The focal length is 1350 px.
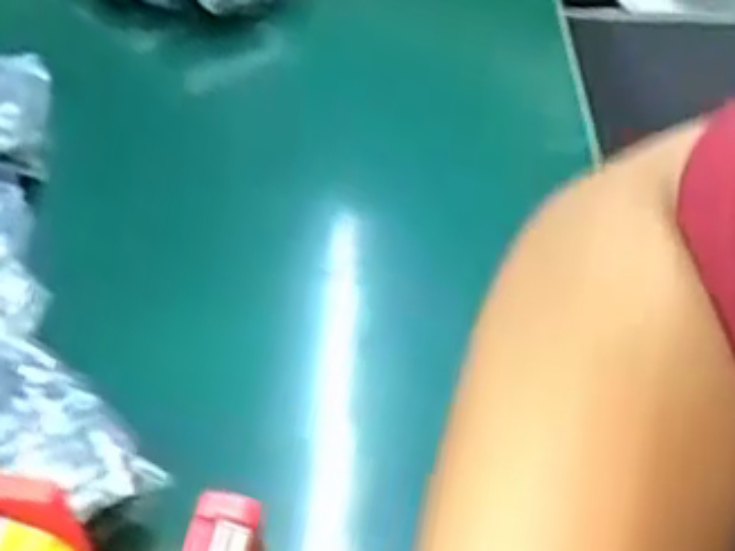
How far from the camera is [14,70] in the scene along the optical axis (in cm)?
70.6

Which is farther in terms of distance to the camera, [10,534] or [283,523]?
[283,523]

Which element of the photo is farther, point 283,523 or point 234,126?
point 283,523

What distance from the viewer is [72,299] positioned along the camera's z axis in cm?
172.5

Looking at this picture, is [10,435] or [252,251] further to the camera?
[252,251]

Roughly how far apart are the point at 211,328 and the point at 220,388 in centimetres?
13.4

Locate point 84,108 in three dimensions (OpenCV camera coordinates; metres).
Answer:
(-0.298, -0.176, 1.442)

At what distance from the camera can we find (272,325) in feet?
5.717

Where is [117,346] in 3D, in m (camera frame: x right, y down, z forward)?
(-0.324, 0.092, 1.773)

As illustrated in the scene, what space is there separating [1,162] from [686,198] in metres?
0.409

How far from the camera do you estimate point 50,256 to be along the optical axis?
1.682 m

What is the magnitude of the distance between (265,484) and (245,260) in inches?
18.15

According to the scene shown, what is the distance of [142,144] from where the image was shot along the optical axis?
149.6 cm

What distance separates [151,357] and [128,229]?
226 mm

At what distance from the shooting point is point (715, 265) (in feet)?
1.016

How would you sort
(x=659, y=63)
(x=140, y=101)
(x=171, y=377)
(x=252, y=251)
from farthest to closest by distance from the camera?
(x=171, y=377)
(x=252, y=251)
(x=140, y=101)
(x=659, y=63)

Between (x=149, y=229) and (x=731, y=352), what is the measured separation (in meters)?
1.359

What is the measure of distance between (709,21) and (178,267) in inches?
33.24

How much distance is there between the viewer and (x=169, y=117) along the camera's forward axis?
4.712 ft

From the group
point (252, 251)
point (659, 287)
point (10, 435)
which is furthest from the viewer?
point (252, 251)

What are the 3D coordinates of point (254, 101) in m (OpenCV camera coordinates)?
(-0.114, -0.176, 1.380)

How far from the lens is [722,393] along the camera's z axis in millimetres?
311

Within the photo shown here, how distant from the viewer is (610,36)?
1041 millimetres
